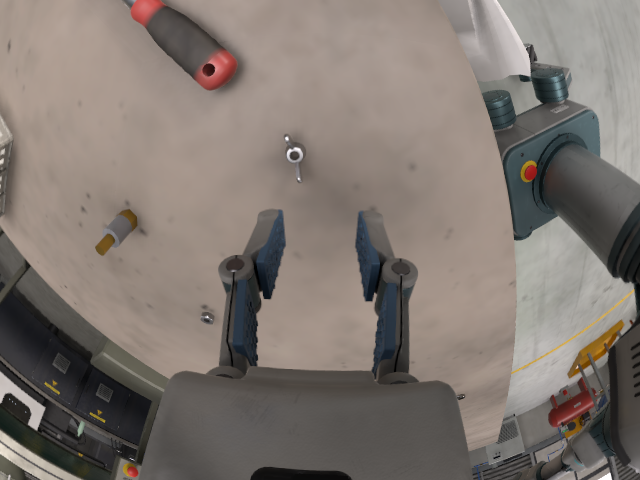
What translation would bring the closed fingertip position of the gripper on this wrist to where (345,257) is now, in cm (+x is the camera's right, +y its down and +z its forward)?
(2.4, 1.5, 11.1)

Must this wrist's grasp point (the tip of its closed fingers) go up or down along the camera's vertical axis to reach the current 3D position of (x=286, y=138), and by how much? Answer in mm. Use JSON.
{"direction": "up", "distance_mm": 69}

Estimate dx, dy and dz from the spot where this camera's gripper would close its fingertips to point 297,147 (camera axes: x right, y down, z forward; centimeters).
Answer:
(-1.6, -6.7, 4.2)

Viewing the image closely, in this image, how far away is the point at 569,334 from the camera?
5.308 ft

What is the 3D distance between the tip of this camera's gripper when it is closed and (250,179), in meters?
0.100

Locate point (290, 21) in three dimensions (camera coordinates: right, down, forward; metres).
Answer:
(-0.019, -0.144, 0.131)

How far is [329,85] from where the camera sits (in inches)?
6.24

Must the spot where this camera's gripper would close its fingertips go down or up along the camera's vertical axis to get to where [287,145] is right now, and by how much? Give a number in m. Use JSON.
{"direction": "up", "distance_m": 0.072}

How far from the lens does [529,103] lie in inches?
24.85

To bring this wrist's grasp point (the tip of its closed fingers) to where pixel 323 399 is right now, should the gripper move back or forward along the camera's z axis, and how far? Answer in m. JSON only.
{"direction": "back", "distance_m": 0.088}

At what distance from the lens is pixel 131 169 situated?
19.3 centimetres

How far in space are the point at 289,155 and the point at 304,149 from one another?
12 mm

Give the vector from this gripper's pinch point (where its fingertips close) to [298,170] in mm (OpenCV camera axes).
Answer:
(-15, -51, 46)

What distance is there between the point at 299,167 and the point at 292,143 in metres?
0.019

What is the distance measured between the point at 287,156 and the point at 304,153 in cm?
1.3

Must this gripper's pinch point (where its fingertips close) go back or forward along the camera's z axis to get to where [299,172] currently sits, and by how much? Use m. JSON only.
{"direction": "forward", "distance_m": 0.046}

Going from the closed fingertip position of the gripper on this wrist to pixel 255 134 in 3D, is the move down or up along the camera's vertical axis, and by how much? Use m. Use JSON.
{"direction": "up", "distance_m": 0.080}

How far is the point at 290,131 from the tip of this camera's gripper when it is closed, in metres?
0.093

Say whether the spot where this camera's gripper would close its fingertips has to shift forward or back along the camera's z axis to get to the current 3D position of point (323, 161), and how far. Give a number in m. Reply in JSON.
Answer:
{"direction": "forward", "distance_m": 0.056}

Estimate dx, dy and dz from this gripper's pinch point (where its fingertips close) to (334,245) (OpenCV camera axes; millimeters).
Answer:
(13, 3, 103)
